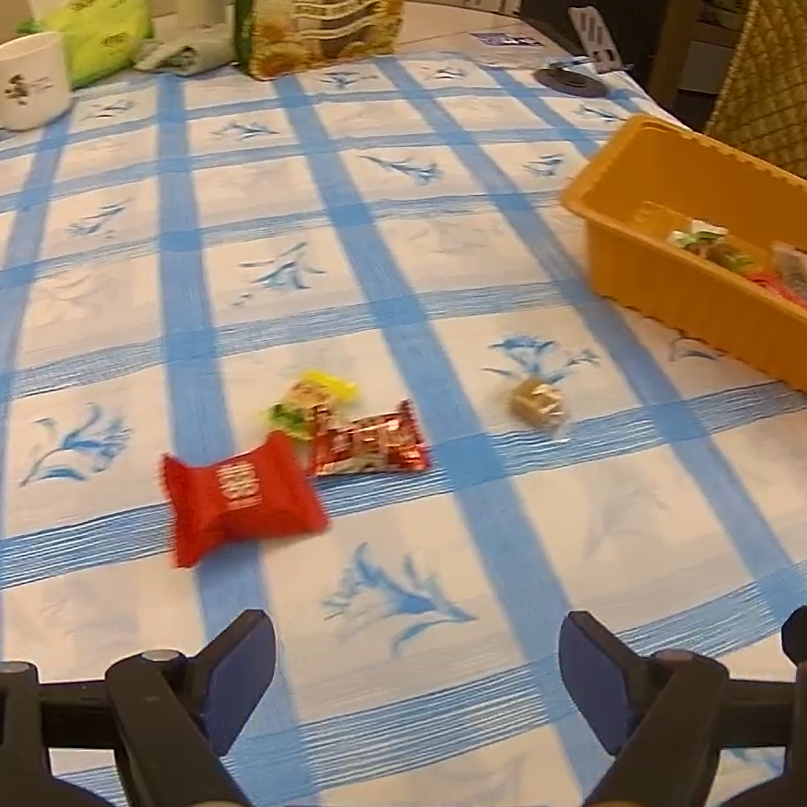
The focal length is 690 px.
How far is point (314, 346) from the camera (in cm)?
36.0
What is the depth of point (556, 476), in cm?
31.8
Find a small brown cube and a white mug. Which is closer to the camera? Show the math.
Small brown cube: at (537, 406), depth: about 33.1 cm
White mug: at (22, 80), depth: about 49.0 cm
Comparison: 33.1 < 49.0
Answer: small brown cube
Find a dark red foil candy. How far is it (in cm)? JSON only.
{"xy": [370, 446], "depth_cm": 30.3}
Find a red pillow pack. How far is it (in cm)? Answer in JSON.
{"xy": [239, 501], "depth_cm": 26.5}
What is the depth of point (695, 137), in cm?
46.3
